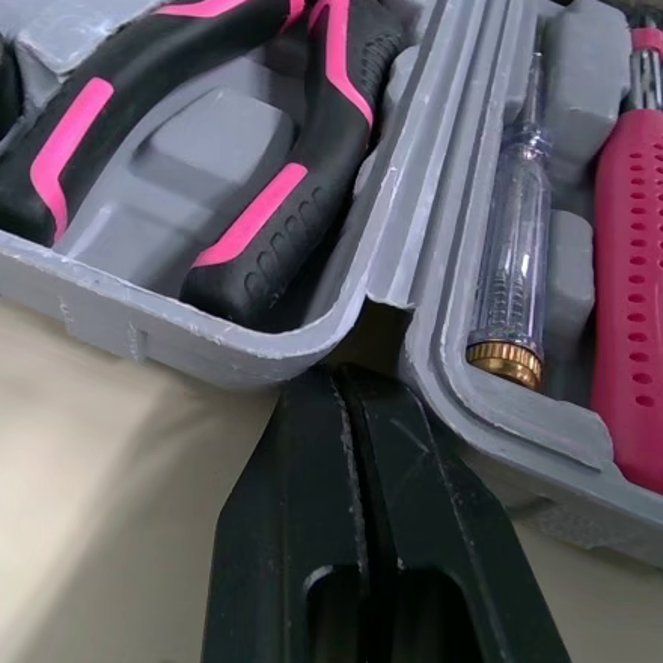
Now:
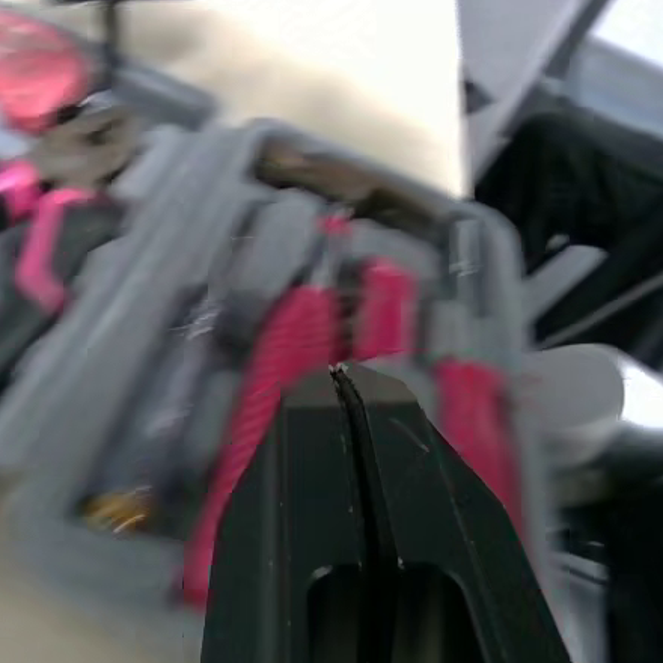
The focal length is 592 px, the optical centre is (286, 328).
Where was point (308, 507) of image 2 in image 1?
on the gripper
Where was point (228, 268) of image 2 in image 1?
[542, 87]
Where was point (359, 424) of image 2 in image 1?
on the gripper
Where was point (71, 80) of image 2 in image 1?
out of view
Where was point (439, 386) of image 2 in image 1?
out of view
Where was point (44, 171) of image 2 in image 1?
out of view
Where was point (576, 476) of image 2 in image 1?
out of view
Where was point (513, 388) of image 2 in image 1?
out of view
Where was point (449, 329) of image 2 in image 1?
out of view
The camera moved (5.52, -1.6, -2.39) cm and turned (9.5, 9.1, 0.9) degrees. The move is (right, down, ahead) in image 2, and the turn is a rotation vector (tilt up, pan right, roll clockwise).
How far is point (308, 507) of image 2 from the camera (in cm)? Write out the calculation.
Match in image 1: it moves with the camera, so can't triangulate
Estimated depth ≈ 6.1 cm
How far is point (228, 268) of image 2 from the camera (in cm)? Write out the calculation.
Match in image 1: (542, 87)
Lens distortion: small
Corrected for the turn = (542, 87) rotated by (-9.5, -9.1, -0.9) degrees = (424, 201)
Parallax in x = 424 - 228 = 196 px
Pixels from centre = 424 - 286 = 138 px
Depth = (focal length × move right - pixels from centre × move ahead) / parallax = (592 × 5.52 - 138 × (-2.39)) / 196 = (3267.84 - (-329.82)) / 196 = 3597.66 / 196 = 18.4 cm
